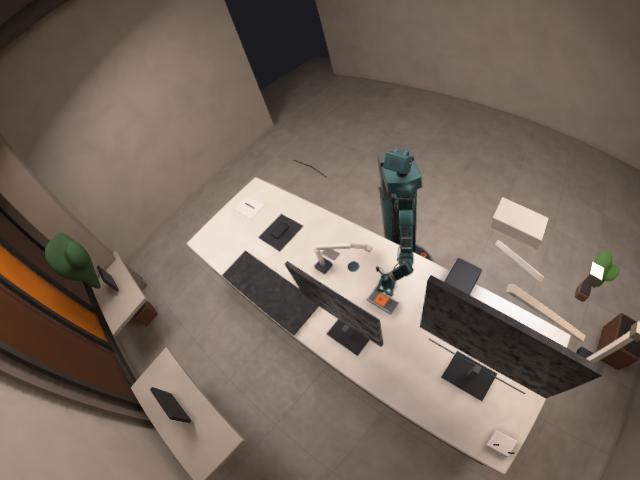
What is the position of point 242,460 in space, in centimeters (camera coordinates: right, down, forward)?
(-63.5, 180.6, 201.4)

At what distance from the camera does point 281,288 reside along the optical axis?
2.06 meters

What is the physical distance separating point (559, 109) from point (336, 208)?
3.49m

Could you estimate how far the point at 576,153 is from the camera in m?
3.03

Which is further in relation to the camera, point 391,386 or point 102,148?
point 102,148

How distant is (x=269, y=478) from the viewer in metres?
1.89

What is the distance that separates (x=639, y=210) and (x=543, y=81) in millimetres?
2114

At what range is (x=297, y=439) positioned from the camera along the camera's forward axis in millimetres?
2060

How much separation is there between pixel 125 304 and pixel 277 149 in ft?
9.67

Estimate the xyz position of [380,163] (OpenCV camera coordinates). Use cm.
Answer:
(34.3, -43.3, 168.4)

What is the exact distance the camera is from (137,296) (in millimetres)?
2510

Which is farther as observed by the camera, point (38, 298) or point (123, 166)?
point (123, 166)

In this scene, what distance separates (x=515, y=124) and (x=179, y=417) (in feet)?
16.58

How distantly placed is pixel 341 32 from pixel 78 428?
622.9 centimetres

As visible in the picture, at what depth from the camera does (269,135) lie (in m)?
4.63

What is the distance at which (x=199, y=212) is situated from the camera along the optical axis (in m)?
3.92

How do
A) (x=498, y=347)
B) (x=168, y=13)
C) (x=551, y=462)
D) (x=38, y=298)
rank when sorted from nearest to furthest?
(x=498, y=347)
(x=551, y=462)
(x=38, y=298)
(x=168, y=13)

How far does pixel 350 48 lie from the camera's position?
4809mm

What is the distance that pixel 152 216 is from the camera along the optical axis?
3.79 m

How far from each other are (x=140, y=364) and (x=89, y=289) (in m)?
1.28

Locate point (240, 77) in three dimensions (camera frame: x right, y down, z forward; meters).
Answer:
(-1.136, -2.322, 3.876)

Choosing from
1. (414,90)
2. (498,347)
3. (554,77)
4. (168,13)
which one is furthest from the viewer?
(414,90)

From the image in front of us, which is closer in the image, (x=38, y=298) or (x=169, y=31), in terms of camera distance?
(x=38, y=298)
